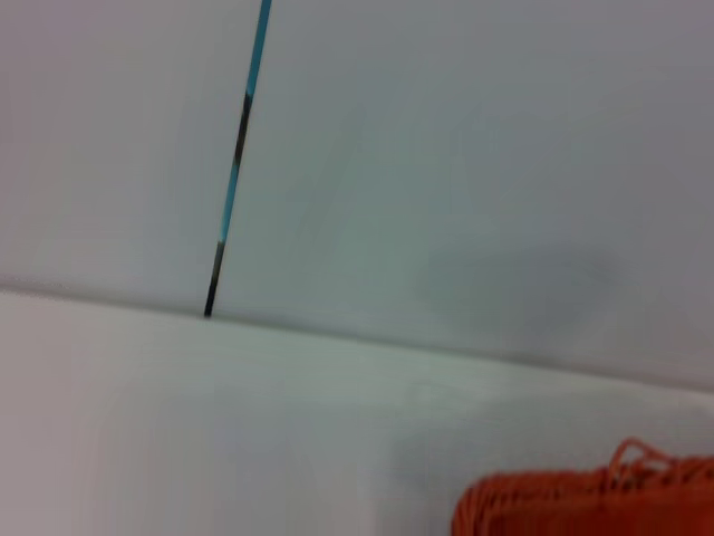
> Along the viewing direction, how far away is the point at [56, 491] (centimeters)?
Around 33.3 centimetres
> What depth does the camera see the point at [64, 520] at (centimeters)?
Around 32.4 centimetres
> Which would the camera see as farther away: the point at [25, 427] or the point at [696, 40]?
The point at [25, 427]
> Would you say the point at [276, 309] or the point at [174, 485] is farther from the camera?
The point at [276, 309]
> How far is the point at [541, 106] from where the picture was taken (centimeters)?
Around 32.3 centimetres
